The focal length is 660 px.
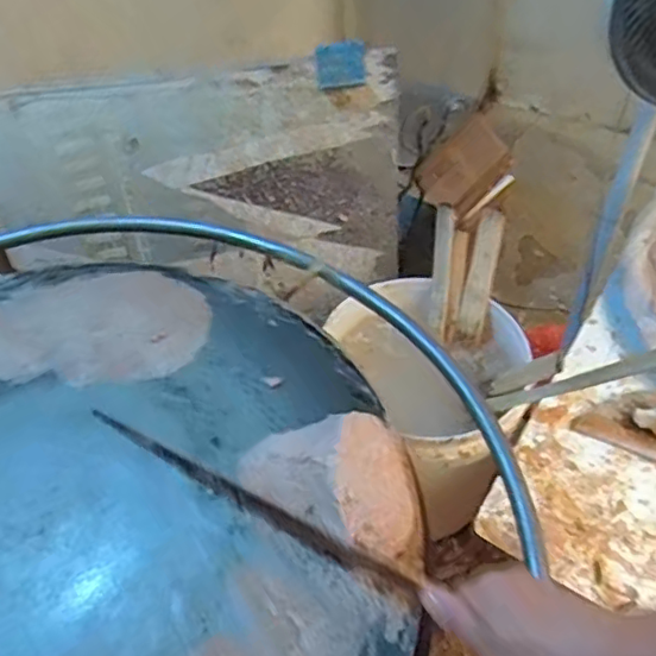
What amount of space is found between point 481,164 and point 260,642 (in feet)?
4.059

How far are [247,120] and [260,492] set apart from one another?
595mm

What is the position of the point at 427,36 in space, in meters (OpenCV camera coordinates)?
(0.294, -0.863, 1.967)

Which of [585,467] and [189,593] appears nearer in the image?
[189,593]

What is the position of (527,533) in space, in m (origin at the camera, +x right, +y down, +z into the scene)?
(0.168, 0.173, 0.560)

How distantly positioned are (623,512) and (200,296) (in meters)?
0.525

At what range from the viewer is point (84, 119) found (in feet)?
2.927

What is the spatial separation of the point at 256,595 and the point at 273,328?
0.891 feet

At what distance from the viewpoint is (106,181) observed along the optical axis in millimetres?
952

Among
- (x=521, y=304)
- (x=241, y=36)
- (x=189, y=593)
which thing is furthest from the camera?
(x=521, y=304)

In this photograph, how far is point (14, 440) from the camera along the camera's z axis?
60.1 cm

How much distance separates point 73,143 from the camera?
2.984 feet

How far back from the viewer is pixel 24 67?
93.9 centimetres

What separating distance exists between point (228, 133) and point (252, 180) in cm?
8.1

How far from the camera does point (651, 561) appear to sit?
704 millimetres

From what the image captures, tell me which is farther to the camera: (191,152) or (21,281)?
(191,152)

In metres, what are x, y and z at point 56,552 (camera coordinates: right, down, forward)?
(-0.216, 0.178, 0.529)

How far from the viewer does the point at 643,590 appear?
682 millimetres

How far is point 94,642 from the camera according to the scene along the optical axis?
1.584 ft

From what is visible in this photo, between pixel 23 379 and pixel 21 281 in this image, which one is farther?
pixel 21 281

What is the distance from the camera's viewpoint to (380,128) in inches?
38.88

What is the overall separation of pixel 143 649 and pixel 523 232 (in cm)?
182.6

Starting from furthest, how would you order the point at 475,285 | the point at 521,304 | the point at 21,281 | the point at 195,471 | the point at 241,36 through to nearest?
1. the point at 521,304
2. the point at 241,36
3. the point at 475,285
4. the point at 21,281
5. the point at 195,471
